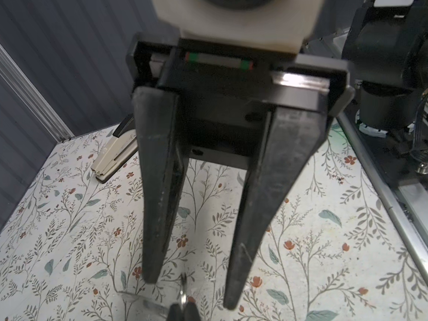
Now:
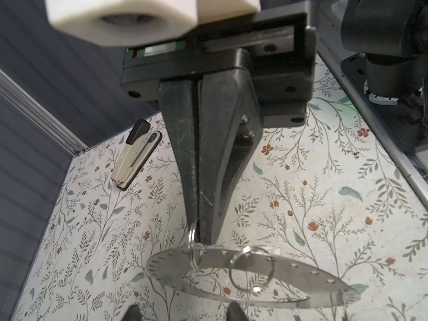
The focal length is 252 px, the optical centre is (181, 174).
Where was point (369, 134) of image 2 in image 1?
[356, 162]
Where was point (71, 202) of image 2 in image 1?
[46, 187]
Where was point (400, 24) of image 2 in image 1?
[399, 53]
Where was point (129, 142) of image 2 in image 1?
[116, 134]
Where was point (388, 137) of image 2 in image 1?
[373, 167]
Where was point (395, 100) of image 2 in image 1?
[384, 133]
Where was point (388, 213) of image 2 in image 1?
[366, 242]
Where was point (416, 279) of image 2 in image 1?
[386, 313]
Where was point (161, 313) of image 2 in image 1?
[118, 315]
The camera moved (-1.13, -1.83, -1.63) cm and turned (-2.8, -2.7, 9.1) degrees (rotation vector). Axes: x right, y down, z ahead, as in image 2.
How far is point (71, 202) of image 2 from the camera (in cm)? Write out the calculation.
In image 1: (46, 187)
Lens distortion: small
With the camera's turn undone = (46, 187) rotated by (2.8, 2.7, -9.1) degrees = (64, 194)
Shift in y = 194 - 202 = -8 px, too small to triangulate
Depth by eye: about 65.2 cm
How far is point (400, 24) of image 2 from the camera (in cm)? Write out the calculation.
In image 1: (399, 53)
Lens distortion: small, but non-square pixels can throw off triangulation
Depth by eye: about 24.6 cm
